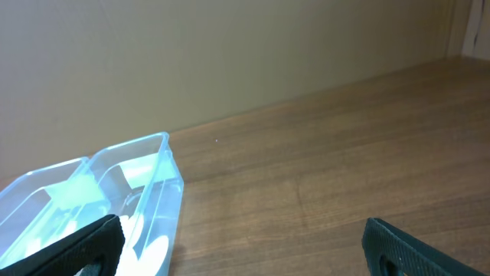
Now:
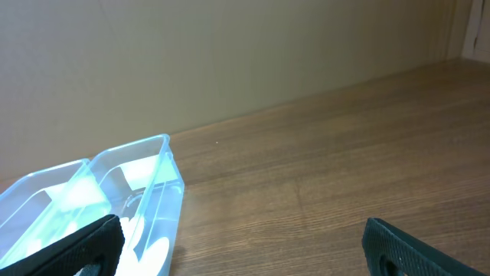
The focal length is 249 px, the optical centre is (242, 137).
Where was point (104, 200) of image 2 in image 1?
[103, 198]
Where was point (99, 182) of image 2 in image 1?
[98, 180]
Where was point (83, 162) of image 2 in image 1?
[82, 160]
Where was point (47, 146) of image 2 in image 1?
[46, 145]
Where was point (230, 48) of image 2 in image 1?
[229, 46]
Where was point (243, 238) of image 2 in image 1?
[243, 236]
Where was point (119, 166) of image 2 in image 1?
[119, 165]
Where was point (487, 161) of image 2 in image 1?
[487, 159]
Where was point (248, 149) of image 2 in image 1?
[248, 147]
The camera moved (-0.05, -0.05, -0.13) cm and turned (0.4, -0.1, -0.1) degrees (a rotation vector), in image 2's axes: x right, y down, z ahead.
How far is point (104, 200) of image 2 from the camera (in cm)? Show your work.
Same point in image 1: (103, 198)
Lens distortion: small
Without the rotation = (103, 198) rotated by (-0.4, 0.1, 0.1) degrees = (103, 200)
Shift in x = 103 - 104 = -1 px, too small to triangulate
Estimated depth ≈ 42.8 cm
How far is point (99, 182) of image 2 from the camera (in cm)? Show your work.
Same point in image 1: (98, 180)
Lens distortion: small
Without the rotation = (98, 180) rotated by (-0.4, 0.1, 0.1) degrees = (98, 181)
Shift in x = 98 - 99 = -1 px, too small to triangulate
Estimated depth ≈ 41.5 cm
